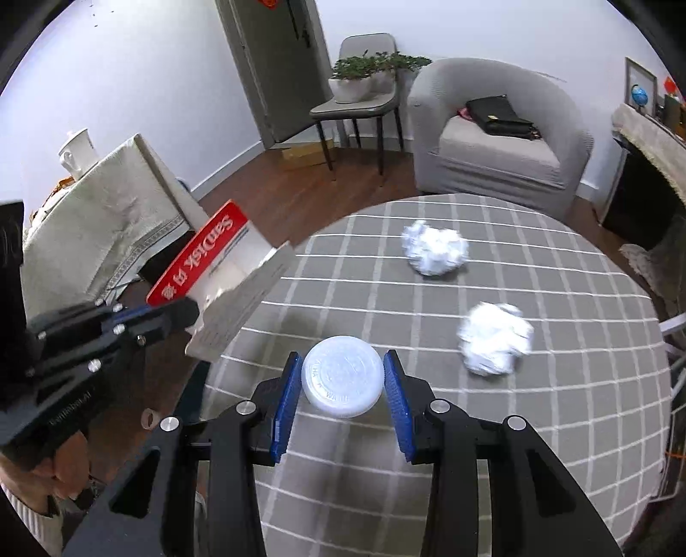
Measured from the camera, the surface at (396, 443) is 156 mm away.
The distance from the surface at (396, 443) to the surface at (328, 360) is 95 mm.
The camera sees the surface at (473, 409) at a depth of 158 mm.
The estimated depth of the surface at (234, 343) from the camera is 231 mm.
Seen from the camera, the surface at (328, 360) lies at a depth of 116 mm.
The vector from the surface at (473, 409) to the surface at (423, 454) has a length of 123 mm.
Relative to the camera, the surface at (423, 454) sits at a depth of 64 mm.
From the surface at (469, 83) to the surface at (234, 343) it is 1406 mm.
